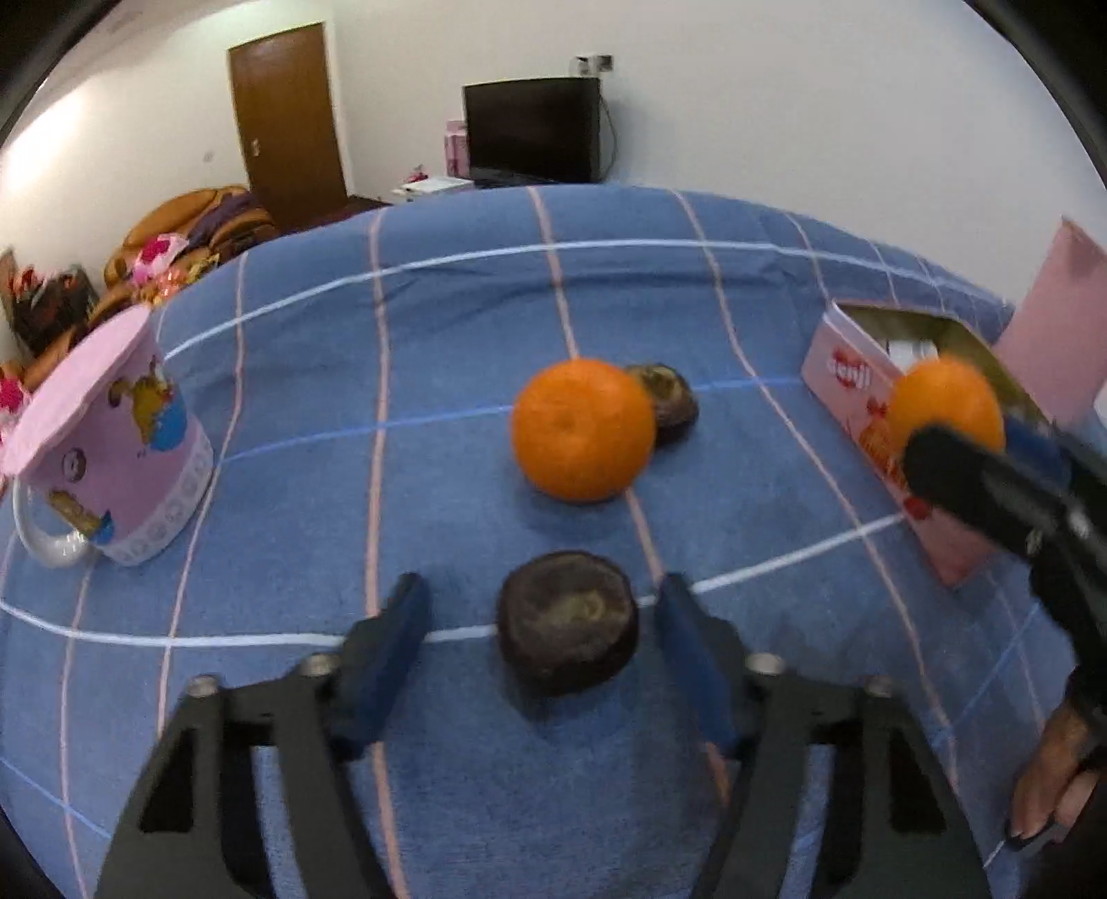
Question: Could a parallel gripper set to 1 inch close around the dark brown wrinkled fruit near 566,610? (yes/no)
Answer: No.

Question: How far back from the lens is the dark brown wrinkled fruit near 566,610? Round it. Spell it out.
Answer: Four inches.

